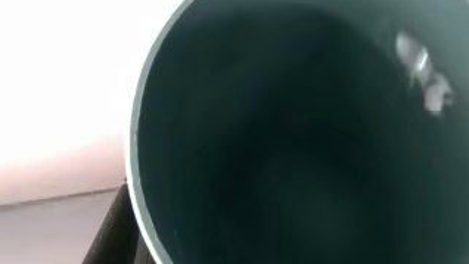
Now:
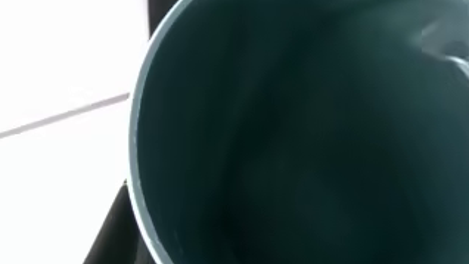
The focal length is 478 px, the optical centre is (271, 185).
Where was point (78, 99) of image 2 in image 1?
out of view
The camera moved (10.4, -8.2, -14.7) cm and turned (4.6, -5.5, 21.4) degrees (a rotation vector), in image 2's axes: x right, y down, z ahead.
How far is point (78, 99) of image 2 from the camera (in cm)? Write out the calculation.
Same point in image 1: out of view, so can't triangulate
Estimated depth: about 46.4 cm
